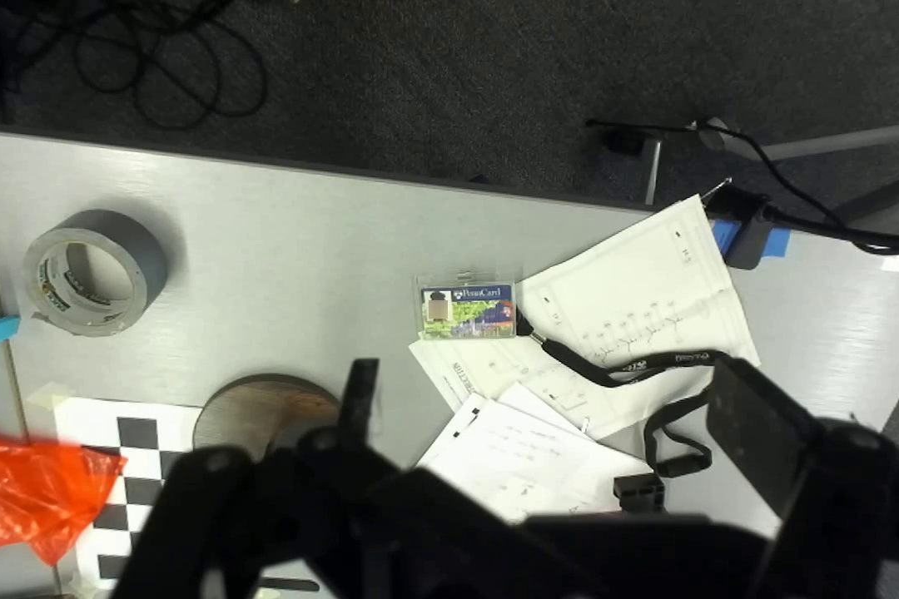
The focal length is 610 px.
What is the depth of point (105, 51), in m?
1.165
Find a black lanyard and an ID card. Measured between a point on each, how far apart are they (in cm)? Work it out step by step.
Black lanyard: pixel (679, 361), depth ≈ 60.2 cm
ID card: pixel (472, 312), depth ≈ 57.7 cm
Gap across the image ≈ 21.2 cm
Depth gap = 60.2 - 57.7 = 2.5 cm
Straight-line distance = √(gap across the image² + depth gap²) = √(21.2² + 2.5²) = 21.3 cm
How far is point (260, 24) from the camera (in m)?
1.149
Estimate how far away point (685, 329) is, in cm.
59.9
